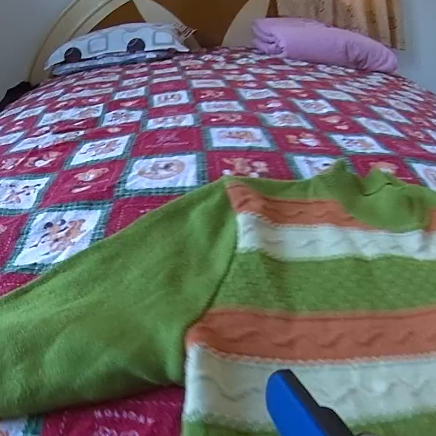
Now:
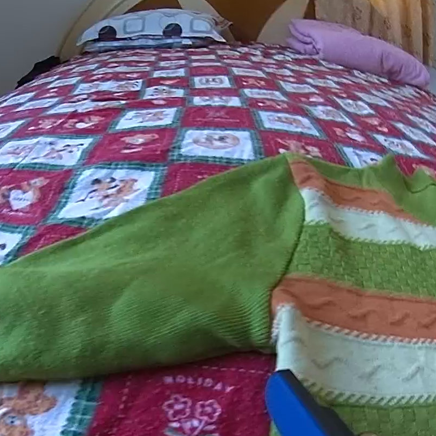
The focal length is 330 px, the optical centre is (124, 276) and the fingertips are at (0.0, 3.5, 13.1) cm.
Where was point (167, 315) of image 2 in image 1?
[90, 360]
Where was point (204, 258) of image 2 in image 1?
[134, 299]
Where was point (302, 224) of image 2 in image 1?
[233, 252]
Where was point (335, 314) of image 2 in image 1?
[258, 344]
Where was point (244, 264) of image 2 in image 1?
[169, 302]
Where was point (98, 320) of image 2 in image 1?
[34, 367]
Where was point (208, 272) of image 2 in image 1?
[133, 313]
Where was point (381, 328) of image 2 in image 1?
[310, 352]
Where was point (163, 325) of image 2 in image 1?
[88, 368]
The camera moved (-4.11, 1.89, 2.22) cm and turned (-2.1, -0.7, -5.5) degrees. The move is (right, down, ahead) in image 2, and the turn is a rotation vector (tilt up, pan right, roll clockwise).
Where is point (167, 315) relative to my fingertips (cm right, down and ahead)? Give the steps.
Same point in image 1: (90, 360)
Lens distortion: small
Without the rotation = (90, 360) rotated by (2.1, 0.7, 5.5) degrees = (87, 344)
Disparity in x = 87 - 167 = -80 px
Pixels from centre = 87 - 124 = -37 px
Depth = (focal length * move right - pixels from centre * move ahead) / disparity = (330 * (-4.11) - (-37) * 2.22) / (-80) = (-1356.3 - (-82.14)) / (-80) = -1274.16 / (-80) = 15.9 cm
Right of the camera = (x - centre x) * depth / focal length = (167 - 124) * 15.9 / 330 = 2.1 cm
Down from the camera = (y - centre y) * depth / focal length = (315 - 276) * 15.9 / 330 = 1.9 cm
Offset = (right, down, depth) - fingertips = (2.1, 1.9, 15.9) - (0.0, 3.5, 13.1) = (2.1, -1.6, 2.8) cm
Between the fingers? no
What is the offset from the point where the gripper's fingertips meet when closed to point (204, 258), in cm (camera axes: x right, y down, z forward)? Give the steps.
Same point in image 1: (134, 299)
Lens distortion: small
Without the rotation = (134, 299) rotated by (2.1, 0.7, 5.5) degrees = (136, 288)
Disparity in x = 136 - 204 = -68 px
Pixels from centre = 136 - 124 = 12 px
Depth = (focal length * move right - pixels from centre * move ahead) / disparity = (330 * (-4.11) - 12 * 2.22) / (-68) = (-1356.3 - 26.64) / (-68) = -1382.94 / (-68) = 20.3 cm
Right of the camera ≈ 5.1 cm
Down from the camera ≈ -1.1 cm
Offset = (right, down, depth) - fingertips = (5.1, -1.1, 20.3) - (0.0, 3.5, 13.1) = (5.1, -4.6, 7.2) cm
Between the fingers? no
